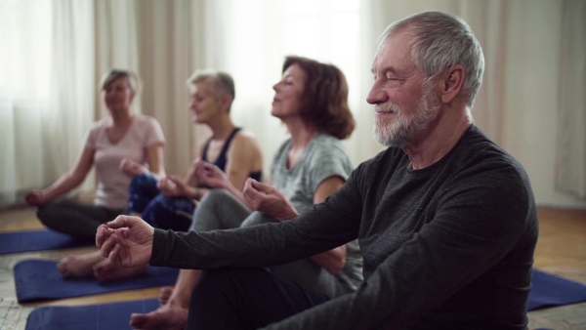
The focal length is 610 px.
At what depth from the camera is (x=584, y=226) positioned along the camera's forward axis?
364 cm

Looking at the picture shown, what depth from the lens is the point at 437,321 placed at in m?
1.07

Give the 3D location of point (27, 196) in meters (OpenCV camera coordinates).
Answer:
(-1.38, 0.16, 3.19)

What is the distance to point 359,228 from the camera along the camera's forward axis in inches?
51.7

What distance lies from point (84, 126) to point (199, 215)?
2.96 m

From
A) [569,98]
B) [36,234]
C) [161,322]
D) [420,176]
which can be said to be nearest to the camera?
[420,176]

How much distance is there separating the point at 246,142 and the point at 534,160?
2562 mm

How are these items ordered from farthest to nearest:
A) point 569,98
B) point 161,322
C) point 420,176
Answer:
1. point 569,98
2. point 161,322
3. point 420,176

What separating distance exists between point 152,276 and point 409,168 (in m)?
1.67

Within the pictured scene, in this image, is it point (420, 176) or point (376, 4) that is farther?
point (376, 4)

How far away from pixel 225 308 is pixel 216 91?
5.82 feet

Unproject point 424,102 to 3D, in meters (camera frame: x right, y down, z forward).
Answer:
(0.25, -0.12, 1.15)

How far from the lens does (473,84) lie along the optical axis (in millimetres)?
1173

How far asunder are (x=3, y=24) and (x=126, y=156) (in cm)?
175

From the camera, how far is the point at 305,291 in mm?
1379

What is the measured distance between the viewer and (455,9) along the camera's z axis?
4328mm

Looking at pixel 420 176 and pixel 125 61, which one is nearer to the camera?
pixel 420 176

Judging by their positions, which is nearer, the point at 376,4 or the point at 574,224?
the point at 574,224

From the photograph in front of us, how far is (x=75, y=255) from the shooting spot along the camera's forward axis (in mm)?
2963

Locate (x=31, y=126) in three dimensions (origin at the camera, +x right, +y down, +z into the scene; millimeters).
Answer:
(-1874, -277, 4398)

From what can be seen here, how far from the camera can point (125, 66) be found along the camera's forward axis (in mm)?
4785

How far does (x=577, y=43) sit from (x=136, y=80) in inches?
113

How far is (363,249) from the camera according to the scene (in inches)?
49.6
